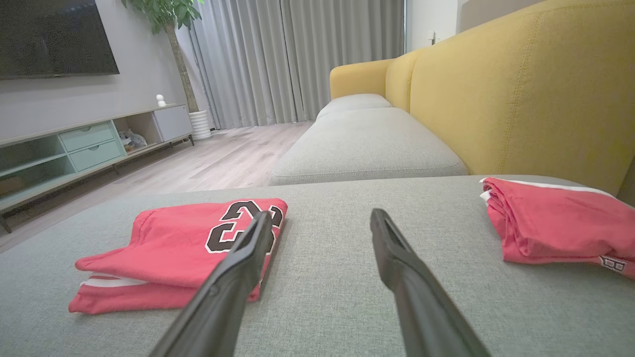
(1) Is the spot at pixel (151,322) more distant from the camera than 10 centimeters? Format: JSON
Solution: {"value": true}
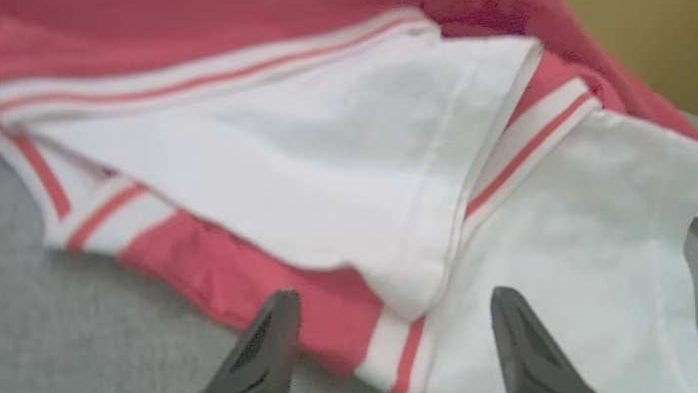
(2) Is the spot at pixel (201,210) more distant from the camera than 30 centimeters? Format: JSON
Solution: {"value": false}
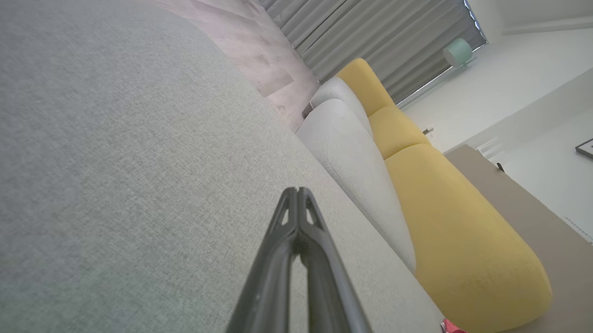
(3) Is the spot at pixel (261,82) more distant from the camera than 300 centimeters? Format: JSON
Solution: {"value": false}
